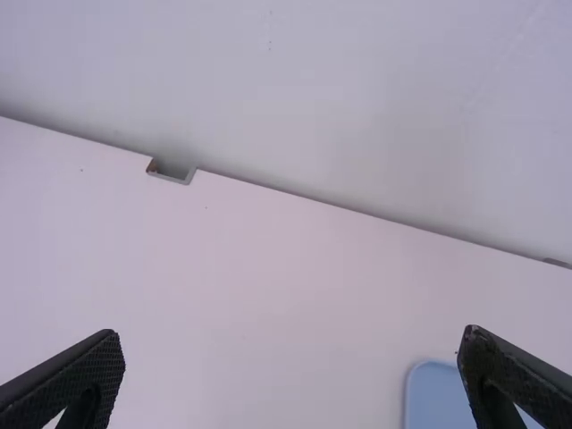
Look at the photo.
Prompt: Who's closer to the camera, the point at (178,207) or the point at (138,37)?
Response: The point at (138,37)

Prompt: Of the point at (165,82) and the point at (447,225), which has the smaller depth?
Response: The point at (165,82)

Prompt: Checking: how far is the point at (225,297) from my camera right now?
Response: 41.0 centimeters

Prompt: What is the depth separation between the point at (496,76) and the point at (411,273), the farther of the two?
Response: 13.6 centimeters

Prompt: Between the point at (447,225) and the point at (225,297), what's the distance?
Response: 33.2 centimeters

